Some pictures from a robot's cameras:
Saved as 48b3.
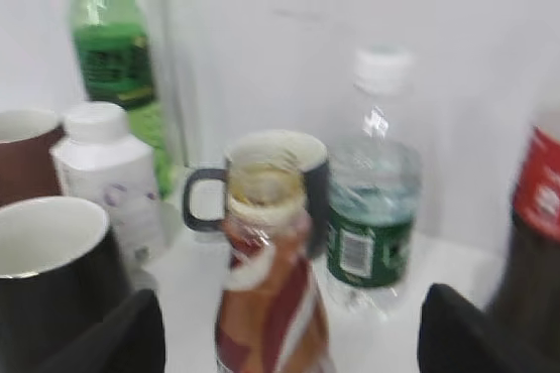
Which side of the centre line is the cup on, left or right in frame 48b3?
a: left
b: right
a

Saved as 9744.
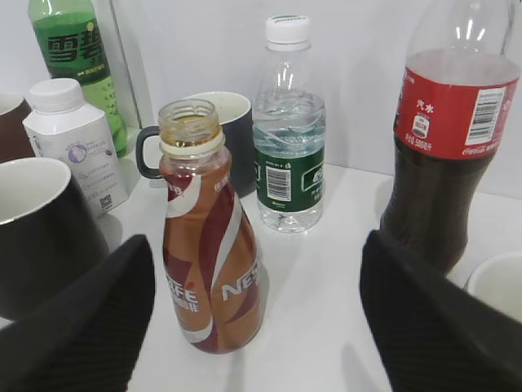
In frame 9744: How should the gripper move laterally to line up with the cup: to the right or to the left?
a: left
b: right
a

